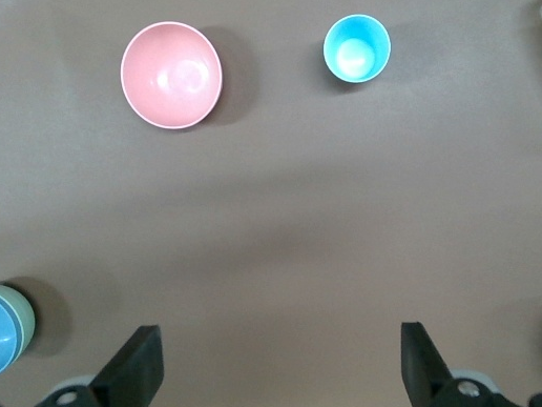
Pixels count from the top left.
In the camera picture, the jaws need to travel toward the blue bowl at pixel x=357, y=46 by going up.
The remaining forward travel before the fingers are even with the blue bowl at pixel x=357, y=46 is 15.6 in.
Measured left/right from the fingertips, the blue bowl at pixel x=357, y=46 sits 3.0 in right.
